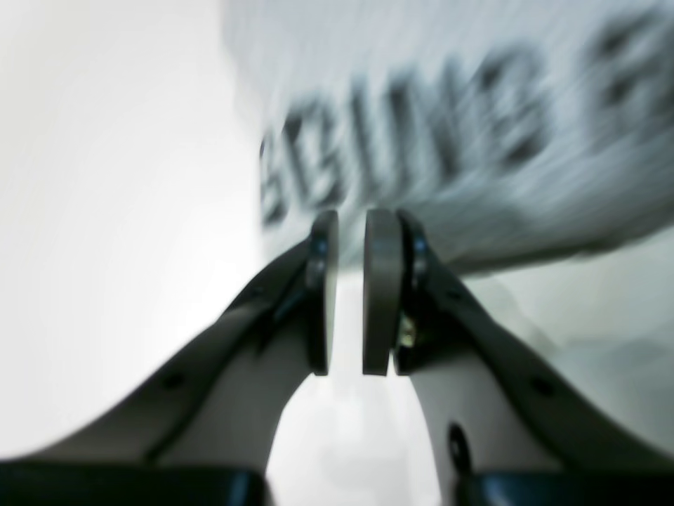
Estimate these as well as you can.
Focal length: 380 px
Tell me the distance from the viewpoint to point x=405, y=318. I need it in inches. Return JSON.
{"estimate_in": 3.8}
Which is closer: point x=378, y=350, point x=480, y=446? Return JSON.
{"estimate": "point x=480, y=446"}
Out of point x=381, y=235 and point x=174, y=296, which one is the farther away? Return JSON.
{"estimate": "point x=174, y=296"}
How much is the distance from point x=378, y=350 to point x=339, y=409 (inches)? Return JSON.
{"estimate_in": 3.4}
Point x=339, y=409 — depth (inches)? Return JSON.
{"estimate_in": 6.7}
